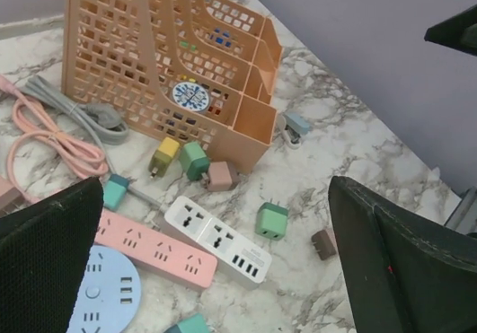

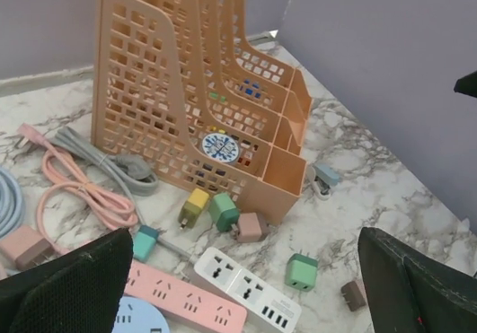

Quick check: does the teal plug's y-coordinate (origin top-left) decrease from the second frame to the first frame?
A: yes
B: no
A: yes
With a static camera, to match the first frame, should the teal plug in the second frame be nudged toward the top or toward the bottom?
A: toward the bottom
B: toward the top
B: toward the top
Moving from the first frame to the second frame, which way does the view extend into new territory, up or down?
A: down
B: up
B: up
